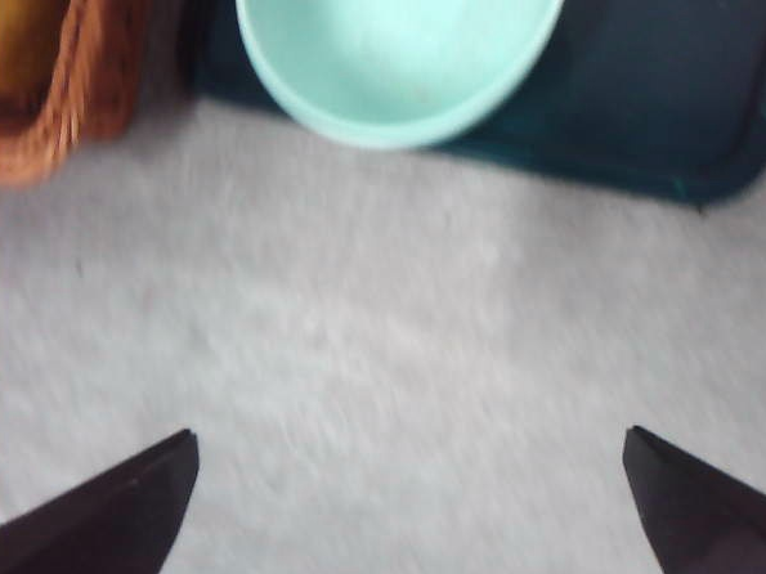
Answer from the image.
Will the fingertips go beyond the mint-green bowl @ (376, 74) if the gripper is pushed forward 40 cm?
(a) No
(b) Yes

b

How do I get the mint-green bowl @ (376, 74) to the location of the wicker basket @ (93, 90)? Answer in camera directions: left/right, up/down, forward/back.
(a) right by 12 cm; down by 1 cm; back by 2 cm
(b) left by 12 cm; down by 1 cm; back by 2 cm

b

